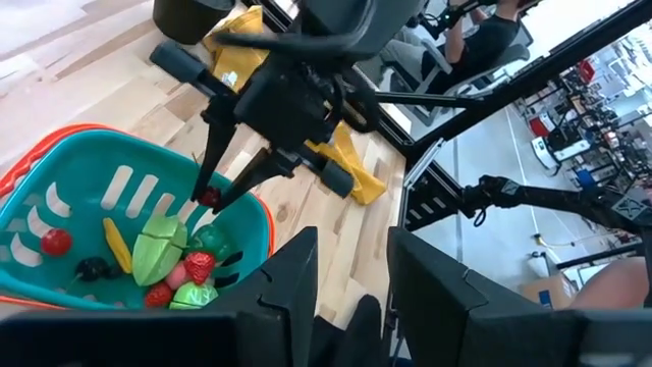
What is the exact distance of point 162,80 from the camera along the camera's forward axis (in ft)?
1.62

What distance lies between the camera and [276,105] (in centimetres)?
20.5

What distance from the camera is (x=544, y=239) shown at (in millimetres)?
4251

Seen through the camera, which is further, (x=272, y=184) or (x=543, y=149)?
(x=543, y=149)

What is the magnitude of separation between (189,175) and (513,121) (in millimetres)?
6323

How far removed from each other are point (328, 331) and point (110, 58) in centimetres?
48.8

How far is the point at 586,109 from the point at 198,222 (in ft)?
20.84

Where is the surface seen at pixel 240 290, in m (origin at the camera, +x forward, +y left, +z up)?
(0.064, 0.017, -0.020)

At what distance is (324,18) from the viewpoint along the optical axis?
17.9cm

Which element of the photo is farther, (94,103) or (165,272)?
(94,103)

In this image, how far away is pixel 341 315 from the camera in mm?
519

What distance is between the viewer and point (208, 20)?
0.52 meters

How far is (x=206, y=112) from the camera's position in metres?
0.25

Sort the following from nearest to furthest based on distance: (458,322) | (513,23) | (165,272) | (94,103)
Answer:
(458,322) → (165,272) → (94,103) → (513,23)

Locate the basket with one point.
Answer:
[239,208]

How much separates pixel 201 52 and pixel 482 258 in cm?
300.8

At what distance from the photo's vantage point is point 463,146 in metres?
3.74

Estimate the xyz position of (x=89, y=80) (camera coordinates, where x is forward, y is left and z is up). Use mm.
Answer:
(421, 308, 137)
